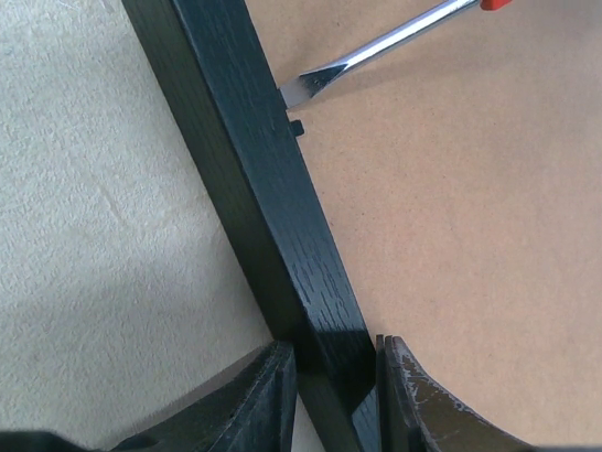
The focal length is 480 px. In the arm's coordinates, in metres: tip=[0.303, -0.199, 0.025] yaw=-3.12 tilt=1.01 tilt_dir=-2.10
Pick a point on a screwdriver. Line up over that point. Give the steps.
Screwdriver: pixel (302, 88)
Going straight down, the gripper lands at: (338, 349)
Offset right in the image: about -0.013 m
Offset up in the image: about 0.077 m
Image right, in the arm's axes = (cos(yaw), sin(yaw)) = (cos(-3.12), sin(-3.12)) = (-1.000, -0.022)
Image up, in the arm's axes = (-sin(yaw), cos(yaw)) = (0.022, -1.000)
Move = offset right * image right + offset up * image up = -0.013 * (-1.000, -0.022) + 0.077 * (0.022, -1.000) = (0.015, -0.077) m
New position = tip + move = (0.303, -0.199) + (0.015, -0.077) = (0.318, -0.276) m
Distance to move = sqrt(0.015^2 + (-0.077)^2) = 0.078 m
Lined up before the move (within 0.02 m)? 0.078 >= 0.02, so no
